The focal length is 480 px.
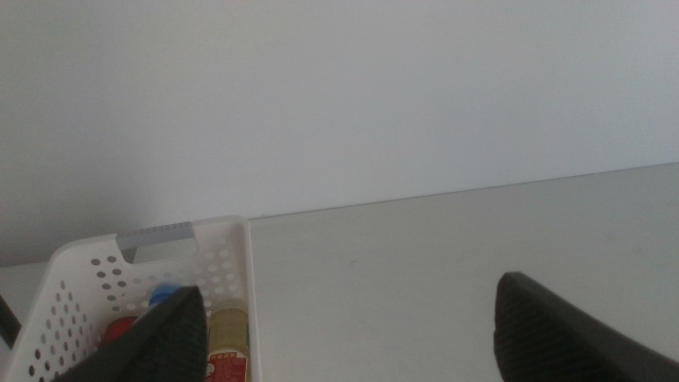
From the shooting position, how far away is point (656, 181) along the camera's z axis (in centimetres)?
70.2

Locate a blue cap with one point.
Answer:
(164, 294)

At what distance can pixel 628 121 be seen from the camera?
69.2 cm

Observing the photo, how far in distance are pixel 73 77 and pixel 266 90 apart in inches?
8.36

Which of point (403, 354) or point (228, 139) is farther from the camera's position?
point (228, 139)

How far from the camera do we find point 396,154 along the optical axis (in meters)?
0.665

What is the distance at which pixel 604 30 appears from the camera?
59.8cm

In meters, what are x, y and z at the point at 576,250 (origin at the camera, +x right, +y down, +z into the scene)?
(0.290, 0.072, 0.601)

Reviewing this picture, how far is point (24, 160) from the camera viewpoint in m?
0.587

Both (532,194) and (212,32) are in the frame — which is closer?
(212,32)

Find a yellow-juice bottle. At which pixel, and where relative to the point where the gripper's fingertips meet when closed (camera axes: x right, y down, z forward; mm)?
(226, 339), offset (-120, 116, 357)

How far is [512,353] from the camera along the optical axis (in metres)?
0.108

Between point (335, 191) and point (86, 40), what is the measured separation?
35.4 centimetres

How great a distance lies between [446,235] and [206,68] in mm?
367

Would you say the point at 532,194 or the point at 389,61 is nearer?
the point at 389,61

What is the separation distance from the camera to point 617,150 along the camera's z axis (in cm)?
72.1

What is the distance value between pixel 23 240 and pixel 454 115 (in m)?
0.606

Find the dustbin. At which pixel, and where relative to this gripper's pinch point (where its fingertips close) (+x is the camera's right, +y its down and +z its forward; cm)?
(229,255), offset (-12.0, 3.5, 37.1)

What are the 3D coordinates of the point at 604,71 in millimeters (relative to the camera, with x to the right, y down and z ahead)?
(342, -160, 635)

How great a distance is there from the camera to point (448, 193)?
718 millimetres
